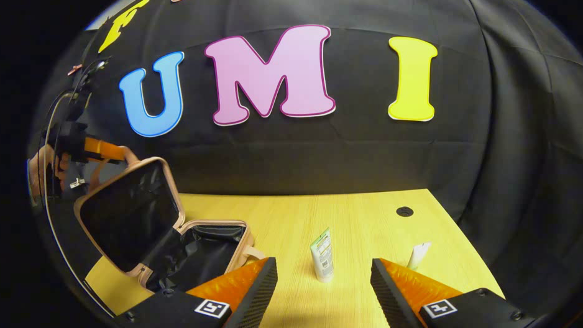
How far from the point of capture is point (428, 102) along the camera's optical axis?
0.485m

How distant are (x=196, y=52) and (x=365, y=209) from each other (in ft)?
2.581

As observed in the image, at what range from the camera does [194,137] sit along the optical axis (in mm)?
614

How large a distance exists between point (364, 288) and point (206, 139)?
0.644 m

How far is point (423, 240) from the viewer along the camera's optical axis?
0.396 m

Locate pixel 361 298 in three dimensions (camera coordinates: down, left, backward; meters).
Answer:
(0.291, -0.123, -0.282)

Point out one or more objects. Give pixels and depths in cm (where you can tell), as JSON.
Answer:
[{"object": "green-and-white tube", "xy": [322, 256], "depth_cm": 30.9}, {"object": "smaller white tube", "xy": [418, 255], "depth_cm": 26.9}, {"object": "pink suitcase", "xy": [135, 268]}]

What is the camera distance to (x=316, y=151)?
0.609 metres

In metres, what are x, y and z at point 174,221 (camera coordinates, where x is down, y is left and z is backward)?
(0.182, 0.352, -0.497)

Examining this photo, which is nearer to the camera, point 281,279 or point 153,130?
point 281,279

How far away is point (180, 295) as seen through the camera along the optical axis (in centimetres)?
7.0

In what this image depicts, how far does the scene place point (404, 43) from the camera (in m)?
0.413

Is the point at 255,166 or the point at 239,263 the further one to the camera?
the point at 255,166

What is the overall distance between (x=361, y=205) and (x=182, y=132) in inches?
26.28

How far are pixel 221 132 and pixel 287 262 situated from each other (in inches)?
18.33

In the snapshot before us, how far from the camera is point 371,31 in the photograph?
41.6 centimetres

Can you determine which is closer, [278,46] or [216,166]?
[278,46]

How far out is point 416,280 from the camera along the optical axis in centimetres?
8.4
